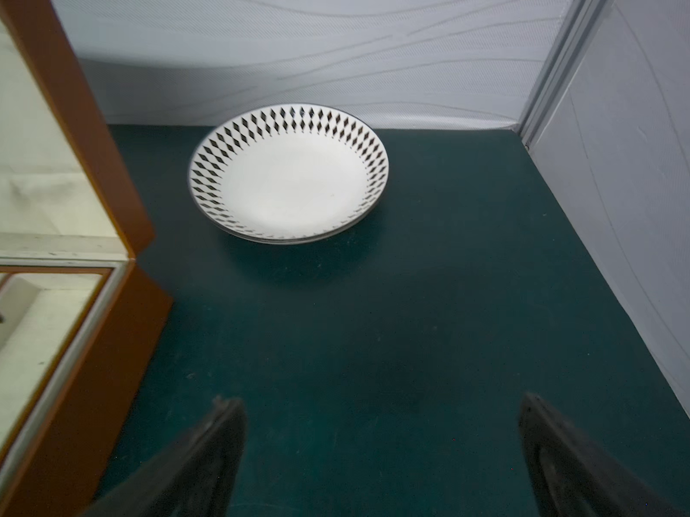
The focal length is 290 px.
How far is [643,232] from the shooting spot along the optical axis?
0.902 feet

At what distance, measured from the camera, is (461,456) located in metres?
0.213

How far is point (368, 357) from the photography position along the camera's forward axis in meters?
0.255

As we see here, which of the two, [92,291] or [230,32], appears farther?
[230,32]

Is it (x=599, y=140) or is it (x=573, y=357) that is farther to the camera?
(x=599, y=140)

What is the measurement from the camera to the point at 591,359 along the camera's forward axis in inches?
9.93

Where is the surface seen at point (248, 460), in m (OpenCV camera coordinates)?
(-0.066, 0.132, 0.215)

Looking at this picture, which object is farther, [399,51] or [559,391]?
[399,51]

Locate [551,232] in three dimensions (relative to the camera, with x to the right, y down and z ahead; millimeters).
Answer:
(260, -31, 338)

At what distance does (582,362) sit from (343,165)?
0.330m

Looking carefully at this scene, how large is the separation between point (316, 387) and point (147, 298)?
14.7 centimetres

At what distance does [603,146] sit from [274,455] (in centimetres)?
46.4

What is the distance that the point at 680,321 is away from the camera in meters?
0.240

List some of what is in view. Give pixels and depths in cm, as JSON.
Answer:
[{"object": "box", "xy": [89, 358], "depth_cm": 19.3}]

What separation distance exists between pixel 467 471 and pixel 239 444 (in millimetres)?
188

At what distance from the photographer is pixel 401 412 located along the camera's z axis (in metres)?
0.230

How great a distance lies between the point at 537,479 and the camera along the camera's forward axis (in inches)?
3.20

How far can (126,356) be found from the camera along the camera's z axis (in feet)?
0.732
